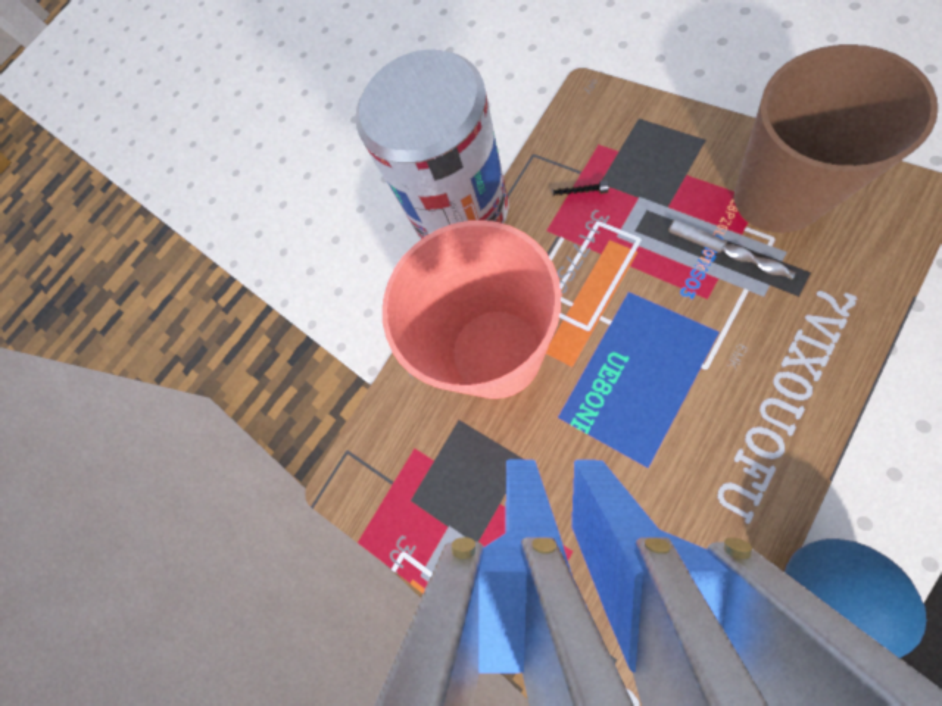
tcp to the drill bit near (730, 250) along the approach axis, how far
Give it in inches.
It's 7.0 inches.

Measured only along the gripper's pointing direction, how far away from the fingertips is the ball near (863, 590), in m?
Approx. 0.054 meters.

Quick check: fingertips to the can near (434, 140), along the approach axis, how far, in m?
Still 0.128 meters.

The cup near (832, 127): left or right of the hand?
From what I can see, right.

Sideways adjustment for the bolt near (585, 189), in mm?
Something like 57 millimeters to the right.

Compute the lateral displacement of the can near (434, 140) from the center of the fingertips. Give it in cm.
Close to 4.3 centimeters to the left.

